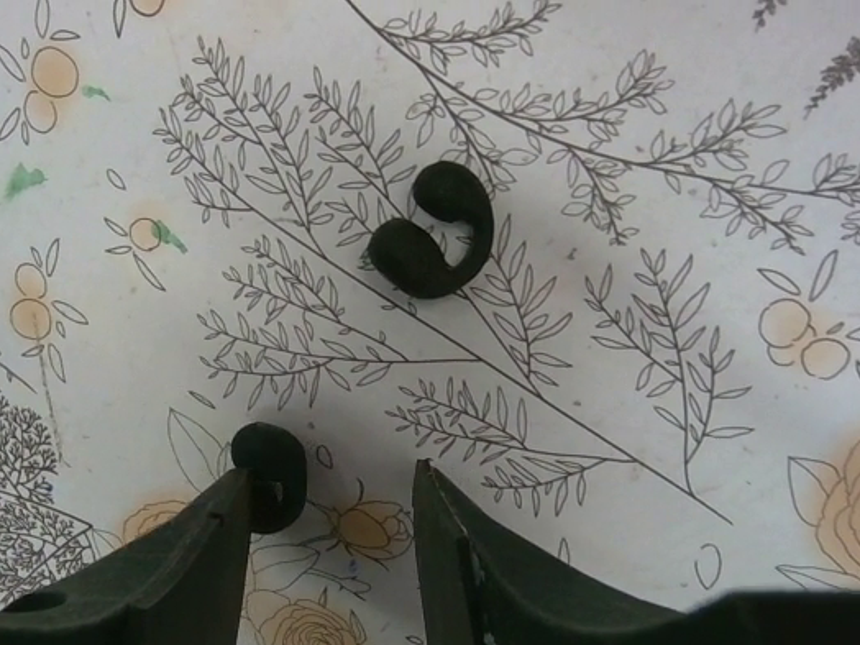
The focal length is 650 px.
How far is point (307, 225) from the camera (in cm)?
14.6
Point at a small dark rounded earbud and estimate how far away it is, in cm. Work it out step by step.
Pixel: (448, 192)
Opposite edges: (400, 287), (479, 181)
Apparent span = sqrt((479 - 400)**2 + (287 - 181)**2) = 132 px
True span ~ 2.6 cm
Distance from the camera = focal length * true span / apparent span = 650 * 2.6 / 132 = 12.8 cm
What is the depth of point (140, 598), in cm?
7.4
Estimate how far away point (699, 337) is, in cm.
13.1
